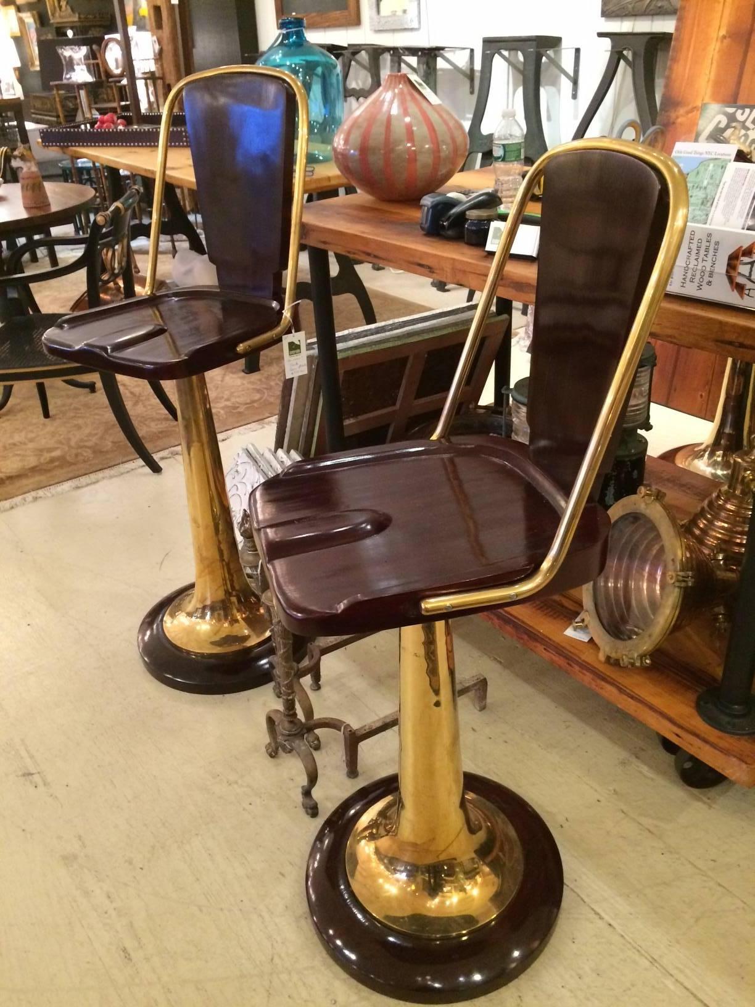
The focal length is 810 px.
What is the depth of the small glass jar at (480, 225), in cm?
144.4
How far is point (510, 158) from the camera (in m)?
1.692
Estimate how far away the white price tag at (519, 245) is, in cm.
134.5
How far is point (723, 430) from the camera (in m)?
2.303
